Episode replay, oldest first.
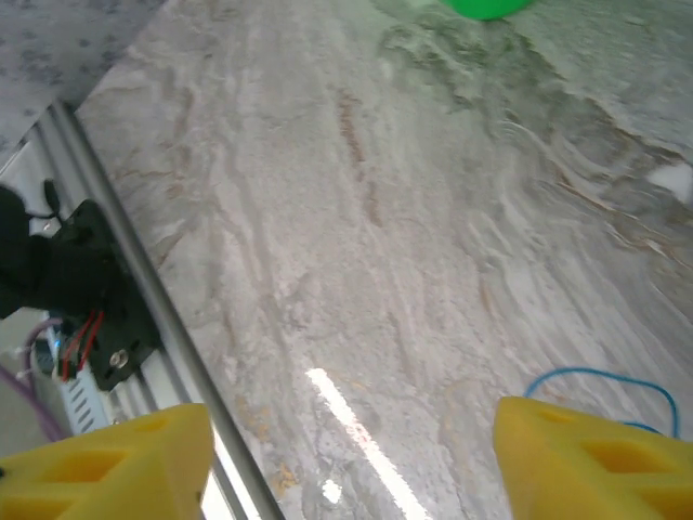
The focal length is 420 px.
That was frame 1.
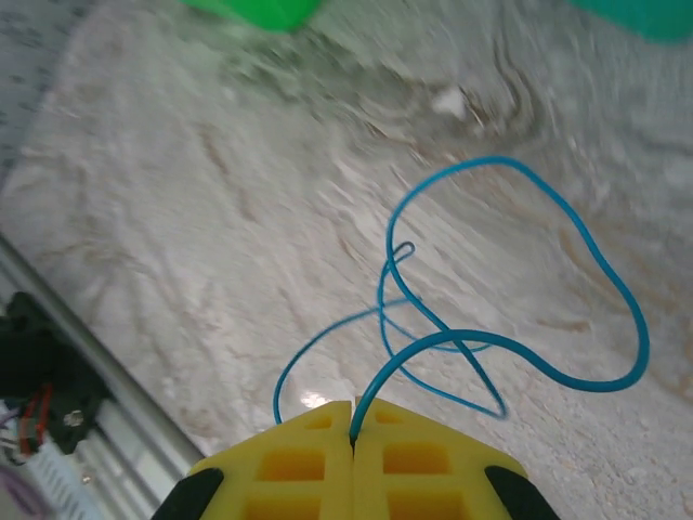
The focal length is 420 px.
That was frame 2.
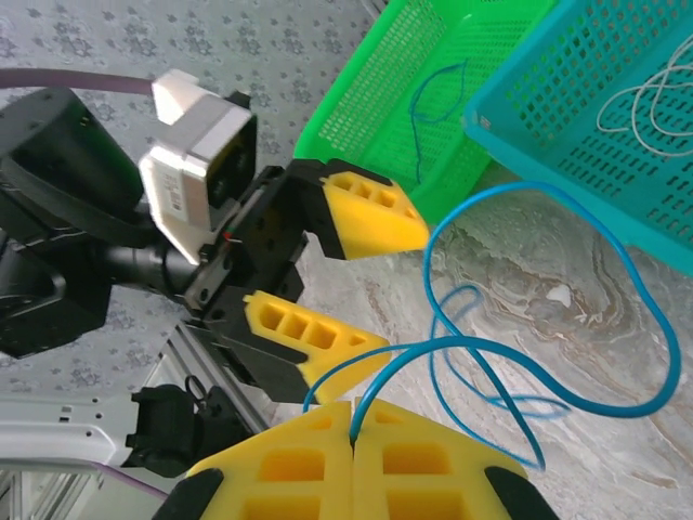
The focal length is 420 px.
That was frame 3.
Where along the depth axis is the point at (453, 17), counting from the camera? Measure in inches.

23.6 in

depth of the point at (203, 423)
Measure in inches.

20.0 in

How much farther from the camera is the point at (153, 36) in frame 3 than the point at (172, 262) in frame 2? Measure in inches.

10.6 in

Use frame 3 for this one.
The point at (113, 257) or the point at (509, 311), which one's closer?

the point at (113, 257)

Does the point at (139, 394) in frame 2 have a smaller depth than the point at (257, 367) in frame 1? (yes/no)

no

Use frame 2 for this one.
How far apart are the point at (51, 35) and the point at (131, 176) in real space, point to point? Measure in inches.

13.0 in

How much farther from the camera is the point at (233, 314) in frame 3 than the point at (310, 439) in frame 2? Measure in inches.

4.2 in

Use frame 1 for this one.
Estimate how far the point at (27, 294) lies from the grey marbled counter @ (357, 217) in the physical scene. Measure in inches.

10.0 in

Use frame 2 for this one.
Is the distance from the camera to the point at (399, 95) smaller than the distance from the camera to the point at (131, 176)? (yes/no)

yes

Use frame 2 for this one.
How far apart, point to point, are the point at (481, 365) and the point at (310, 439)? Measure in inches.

6.8 in

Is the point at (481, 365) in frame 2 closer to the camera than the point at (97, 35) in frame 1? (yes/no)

yes

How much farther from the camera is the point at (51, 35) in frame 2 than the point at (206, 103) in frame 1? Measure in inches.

6.5 in

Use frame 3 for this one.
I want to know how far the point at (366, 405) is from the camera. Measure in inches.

3.3 in

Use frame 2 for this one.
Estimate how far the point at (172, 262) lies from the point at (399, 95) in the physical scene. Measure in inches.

9.0 in

